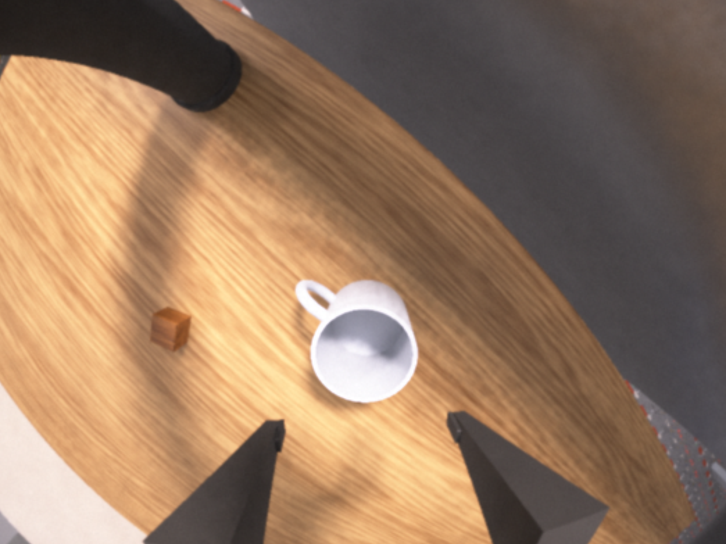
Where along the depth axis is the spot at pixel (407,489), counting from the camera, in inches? 16.3 inches
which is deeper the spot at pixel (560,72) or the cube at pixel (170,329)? The cube at pixel (170,329)
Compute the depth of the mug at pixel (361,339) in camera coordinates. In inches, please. 14.7 inches
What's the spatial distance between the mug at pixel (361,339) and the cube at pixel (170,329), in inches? 8.7 inches
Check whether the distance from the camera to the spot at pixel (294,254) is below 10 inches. No
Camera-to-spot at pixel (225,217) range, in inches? 14.1 inches
